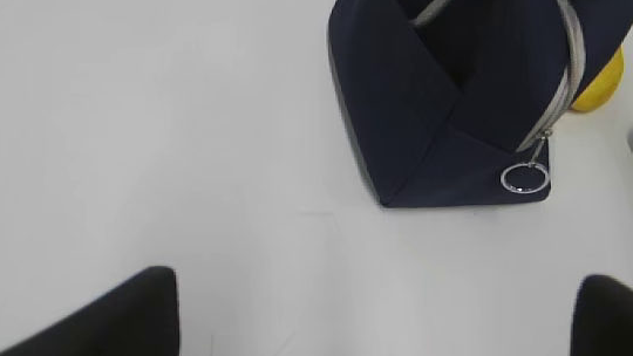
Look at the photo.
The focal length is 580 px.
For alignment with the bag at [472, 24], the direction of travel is right.
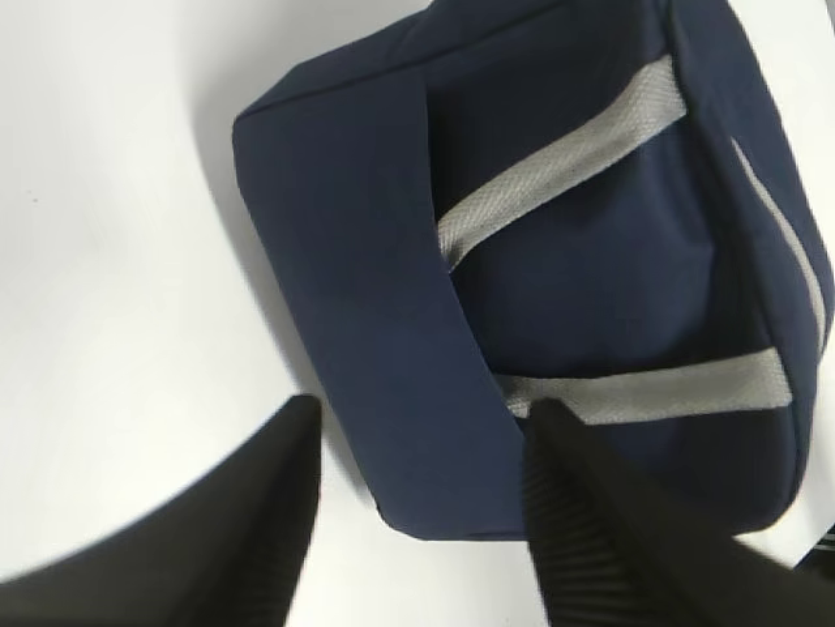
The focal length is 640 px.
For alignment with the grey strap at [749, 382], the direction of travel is right.
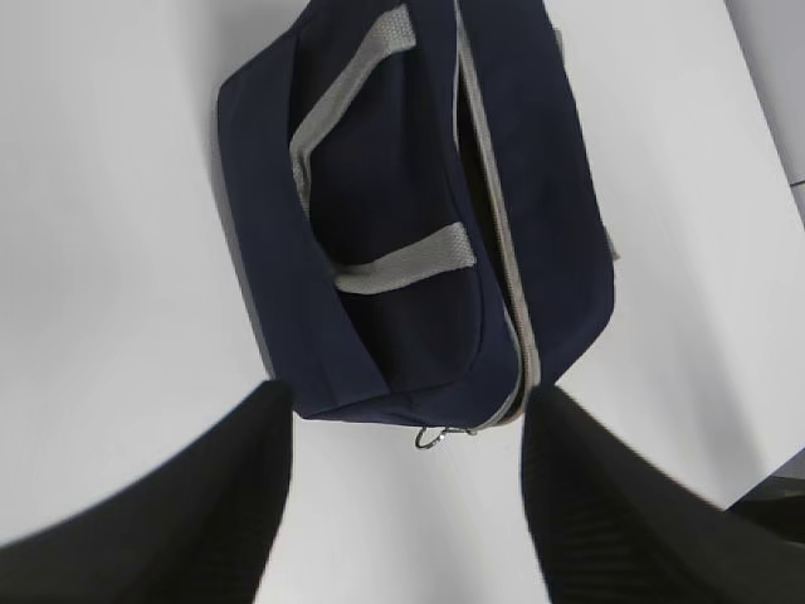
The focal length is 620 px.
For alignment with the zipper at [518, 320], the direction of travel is right.
